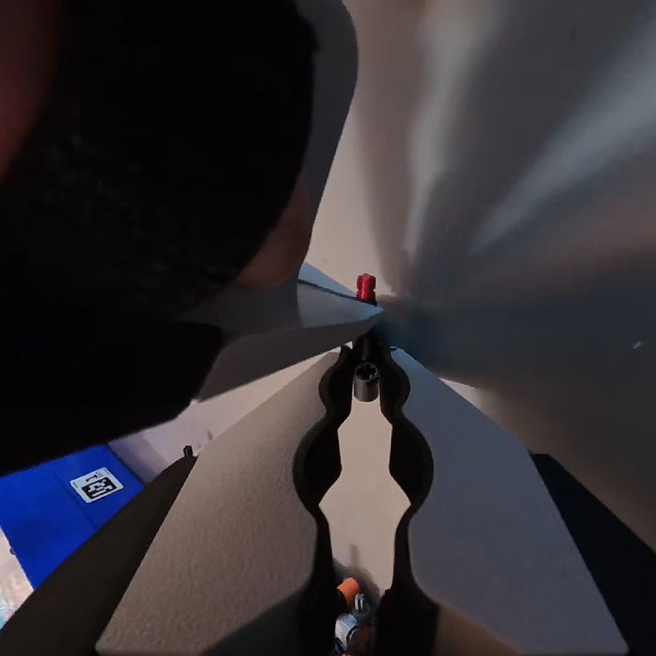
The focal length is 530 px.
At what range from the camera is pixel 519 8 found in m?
0.099

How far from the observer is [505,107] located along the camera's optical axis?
106 millimetres

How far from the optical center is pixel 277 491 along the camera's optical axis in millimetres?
84

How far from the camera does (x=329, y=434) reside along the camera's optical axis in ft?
0.330

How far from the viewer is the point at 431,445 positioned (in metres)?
0.093

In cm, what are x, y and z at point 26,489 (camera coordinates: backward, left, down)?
(-44.2, 24.6, 13.7)

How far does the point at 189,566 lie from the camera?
0.071 metres

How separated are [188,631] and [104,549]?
0.020m

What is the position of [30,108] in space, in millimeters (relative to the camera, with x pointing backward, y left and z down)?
(-40, 20, -14)

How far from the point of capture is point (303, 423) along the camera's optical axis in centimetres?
10.1

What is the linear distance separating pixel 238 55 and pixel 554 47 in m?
0.070

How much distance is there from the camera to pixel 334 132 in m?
0.085

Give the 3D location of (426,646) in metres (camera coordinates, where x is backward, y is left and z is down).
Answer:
(-0.065, -0.013, 0.043)

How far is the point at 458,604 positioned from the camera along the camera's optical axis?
63mm
